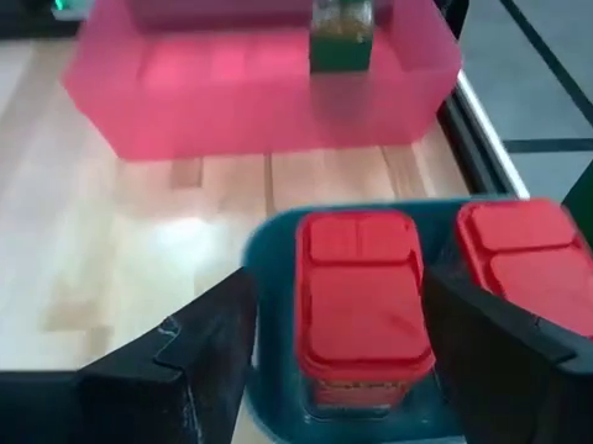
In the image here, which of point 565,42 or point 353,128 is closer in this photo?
point 353,128

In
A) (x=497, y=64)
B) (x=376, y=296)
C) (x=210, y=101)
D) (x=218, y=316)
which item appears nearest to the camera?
(x=218, y=316)

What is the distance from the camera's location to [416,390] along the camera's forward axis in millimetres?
194

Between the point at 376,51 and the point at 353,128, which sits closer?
the point at 353,128

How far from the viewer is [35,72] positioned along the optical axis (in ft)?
1.199

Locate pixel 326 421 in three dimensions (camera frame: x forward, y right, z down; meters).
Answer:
(0.186, 0.014, 0.093)

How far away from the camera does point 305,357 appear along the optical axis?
130 mm

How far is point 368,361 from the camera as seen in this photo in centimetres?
12.8

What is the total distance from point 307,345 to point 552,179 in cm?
157.7

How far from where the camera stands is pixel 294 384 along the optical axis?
198 millimetres

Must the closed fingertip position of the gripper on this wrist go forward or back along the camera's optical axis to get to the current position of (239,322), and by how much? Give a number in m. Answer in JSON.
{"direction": "back", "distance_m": 0.024}

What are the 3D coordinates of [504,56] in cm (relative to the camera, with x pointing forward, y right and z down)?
(184.6, 98.3, -78.4)

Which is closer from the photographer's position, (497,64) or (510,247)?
(510,247)

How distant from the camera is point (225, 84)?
0.245m

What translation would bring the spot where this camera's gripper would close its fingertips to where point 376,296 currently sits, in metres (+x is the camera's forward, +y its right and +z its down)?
(0.032, 0.014, 0.008)

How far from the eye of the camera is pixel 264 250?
7.53 inches

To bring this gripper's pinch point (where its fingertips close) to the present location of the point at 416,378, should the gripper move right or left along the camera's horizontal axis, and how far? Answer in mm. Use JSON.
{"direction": "right", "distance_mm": 25}

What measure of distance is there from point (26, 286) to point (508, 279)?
9.99 inches

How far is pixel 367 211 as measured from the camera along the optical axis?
16.4cm

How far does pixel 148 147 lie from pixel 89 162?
0.160 ft

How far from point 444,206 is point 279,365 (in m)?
0.114

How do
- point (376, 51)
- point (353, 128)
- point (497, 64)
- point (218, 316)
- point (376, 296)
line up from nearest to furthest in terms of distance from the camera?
point (218, 316)
point (376, 296)
point (353, 128)
point (376, 51)
point (497, 64)

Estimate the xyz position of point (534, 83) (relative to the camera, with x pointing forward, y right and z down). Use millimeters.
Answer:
(1718, 1049, -612)

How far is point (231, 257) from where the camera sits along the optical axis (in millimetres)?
249

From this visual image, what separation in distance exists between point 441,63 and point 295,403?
237 mm

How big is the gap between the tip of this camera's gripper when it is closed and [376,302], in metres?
0.035

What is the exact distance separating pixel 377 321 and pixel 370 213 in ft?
0.150
